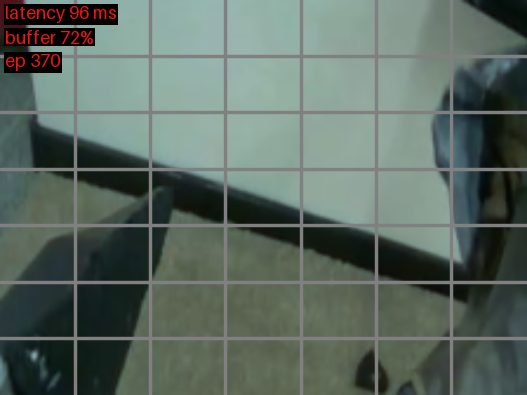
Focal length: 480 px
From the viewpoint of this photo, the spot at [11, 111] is 29.3 inches away.
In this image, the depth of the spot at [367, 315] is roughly 25.8 inches.
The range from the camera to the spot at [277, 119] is 23.6 inches.
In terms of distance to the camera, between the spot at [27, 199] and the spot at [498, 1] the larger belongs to the spot at [27, 199].
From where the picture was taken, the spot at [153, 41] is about 22.6 inches away.
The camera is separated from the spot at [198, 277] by 25.1 inches.
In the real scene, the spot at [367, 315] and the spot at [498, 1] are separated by 14.6 inches, point to point.
